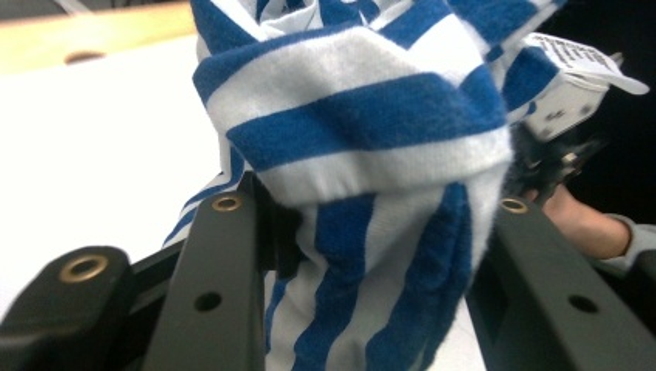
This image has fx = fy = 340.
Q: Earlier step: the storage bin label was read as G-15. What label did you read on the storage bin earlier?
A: The storage bin label read G-15.
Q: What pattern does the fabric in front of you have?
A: The fabric has blue and white stripes.
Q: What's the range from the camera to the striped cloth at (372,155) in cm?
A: 6.7 cm.
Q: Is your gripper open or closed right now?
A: My gripper is partly open, with its fingers apart and fabric between them.
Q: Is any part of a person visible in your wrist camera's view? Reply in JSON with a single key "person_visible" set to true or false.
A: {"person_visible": true}
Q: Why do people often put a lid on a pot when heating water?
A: A lid keeps heat in, so the water boils faster.
